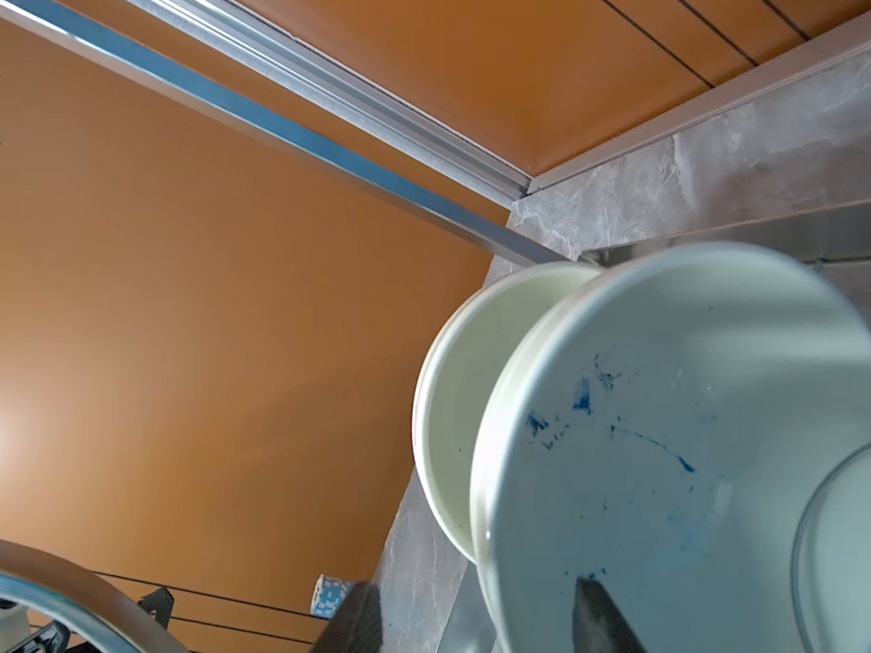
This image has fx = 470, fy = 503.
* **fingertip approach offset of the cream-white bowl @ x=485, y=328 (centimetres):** 9.0
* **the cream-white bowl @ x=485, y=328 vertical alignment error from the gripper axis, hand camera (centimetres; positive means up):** 1.6
